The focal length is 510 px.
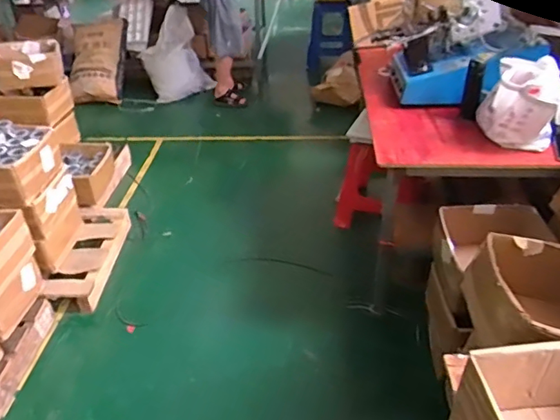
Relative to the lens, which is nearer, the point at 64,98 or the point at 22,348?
the point at 22,348

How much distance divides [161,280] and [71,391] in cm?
60.3

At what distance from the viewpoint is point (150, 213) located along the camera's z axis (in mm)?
2484

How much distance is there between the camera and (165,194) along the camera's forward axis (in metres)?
2.630

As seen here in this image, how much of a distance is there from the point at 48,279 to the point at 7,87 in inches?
40.97

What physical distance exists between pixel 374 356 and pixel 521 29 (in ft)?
4.247

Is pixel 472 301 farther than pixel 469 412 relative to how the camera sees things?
Yes

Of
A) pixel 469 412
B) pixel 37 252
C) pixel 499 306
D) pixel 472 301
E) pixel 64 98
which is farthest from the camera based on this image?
pixel 64 98

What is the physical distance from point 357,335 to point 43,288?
48.35 inches

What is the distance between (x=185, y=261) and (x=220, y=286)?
22.3cm

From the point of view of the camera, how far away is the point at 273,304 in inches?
79.96

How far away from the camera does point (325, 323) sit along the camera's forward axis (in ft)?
6.129

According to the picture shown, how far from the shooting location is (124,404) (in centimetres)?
166.8

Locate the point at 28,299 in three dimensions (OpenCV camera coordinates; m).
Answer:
(-0.937, 0.334, 1.882)

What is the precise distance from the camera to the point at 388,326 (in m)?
1.877

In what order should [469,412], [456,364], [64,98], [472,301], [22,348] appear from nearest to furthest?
[469,412], [456,364], [472,301], [22,348], [64,98]

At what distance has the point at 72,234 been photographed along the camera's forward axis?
2190 mm

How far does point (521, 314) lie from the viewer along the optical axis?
1.061 metres

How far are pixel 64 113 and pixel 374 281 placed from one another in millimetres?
1833

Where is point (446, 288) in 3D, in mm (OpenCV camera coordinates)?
(483, 227, 1491)

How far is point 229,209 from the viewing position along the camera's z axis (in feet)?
8.403

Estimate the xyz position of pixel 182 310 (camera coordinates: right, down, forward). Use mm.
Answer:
(-394, 406, 2048)
